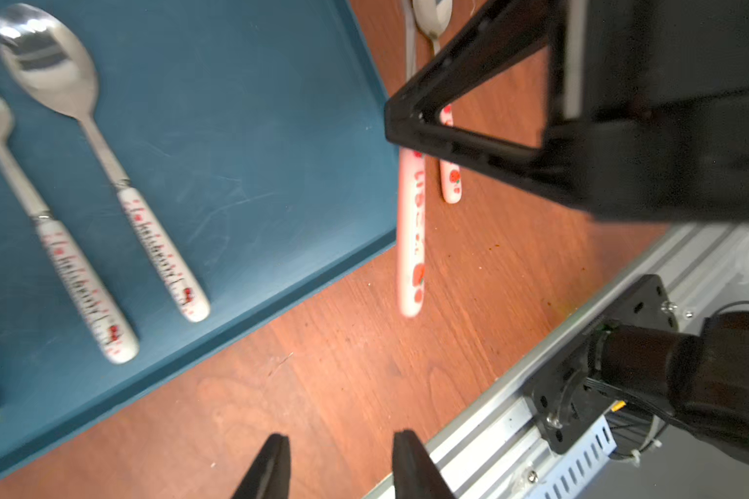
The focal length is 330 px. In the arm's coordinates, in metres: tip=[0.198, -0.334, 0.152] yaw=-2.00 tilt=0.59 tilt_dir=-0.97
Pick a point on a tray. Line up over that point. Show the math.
Tray: at (242, 119)
Going straight down, the gripper lands at: (280, 336)
Offset right in the picture ≈ -0.026 m
Offset up in the picture ≈ 0.134 m
Picture right, in the arm's axes = (cos(yaw), sin(yaw)) = (cos(-2.00), sin(-2.00)) = (-0.416, -0.909)
Picture up, in the arm's axes = (-sin(yaw), cos(yaw)) = (0.909, -0.416)
Move = offset right × picture right + offset up × picture up = -0.026 × (-0.416, -0.909) + 0.134 × (0.909, -0.416) = (0.133, -0.032) m
Goal = tip + move = (0.198, -0.334) + (0.133, -0.032) = (0.331, -0.366) m
Distance to move = √(0.133² + (-0.032)²) = 0.137 m
Lined up to begin with (within 0.02 m)? 0.137 ≥ 0.02, so no
